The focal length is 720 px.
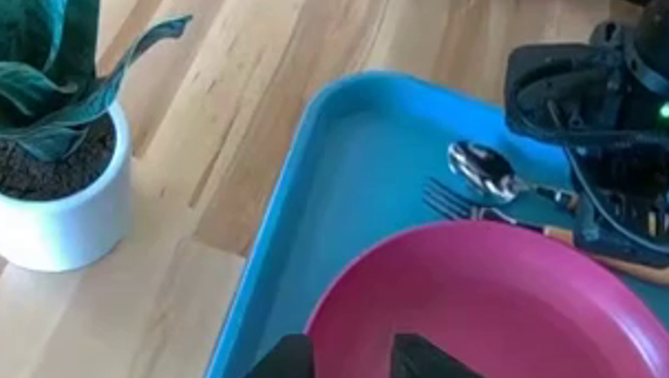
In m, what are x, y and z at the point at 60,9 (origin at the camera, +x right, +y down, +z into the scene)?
(-0.114, -0.074, 0.296)

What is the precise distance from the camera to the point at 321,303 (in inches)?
16.16

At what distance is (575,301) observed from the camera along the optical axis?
0.47m

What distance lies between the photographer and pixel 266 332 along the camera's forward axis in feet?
1.42

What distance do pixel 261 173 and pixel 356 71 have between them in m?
0.12

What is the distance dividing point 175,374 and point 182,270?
0.07 m

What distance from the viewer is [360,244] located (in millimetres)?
482

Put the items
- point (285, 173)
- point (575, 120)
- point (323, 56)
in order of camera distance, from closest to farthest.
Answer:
point (575, 120)
point (285, 173)
point (323, 56)

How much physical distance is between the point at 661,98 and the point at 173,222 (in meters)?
0.30

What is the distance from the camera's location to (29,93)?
0.31 m

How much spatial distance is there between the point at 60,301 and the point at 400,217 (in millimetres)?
231

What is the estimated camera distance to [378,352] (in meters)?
0.44

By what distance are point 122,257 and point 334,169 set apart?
160 millimetres

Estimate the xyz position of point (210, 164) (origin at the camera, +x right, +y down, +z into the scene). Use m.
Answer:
(-0.086, -0.016, 0.493)

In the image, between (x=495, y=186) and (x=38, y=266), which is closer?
(x=38, y=266)

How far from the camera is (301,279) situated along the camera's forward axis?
45.8 centimetres

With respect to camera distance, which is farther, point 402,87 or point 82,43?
point 402,87

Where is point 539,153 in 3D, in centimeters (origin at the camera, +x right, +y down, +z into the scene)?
(15.2, -2.5, 54.6)

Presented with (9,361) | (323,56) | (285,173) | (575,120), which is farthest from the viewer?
(323,56)

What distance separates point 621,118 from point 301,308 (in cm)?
22.0

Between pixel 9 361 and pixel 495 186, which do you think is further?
pixel 495 186

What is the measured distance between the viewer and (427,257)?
462 millimetres

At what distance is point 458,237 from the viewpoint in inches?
18.24
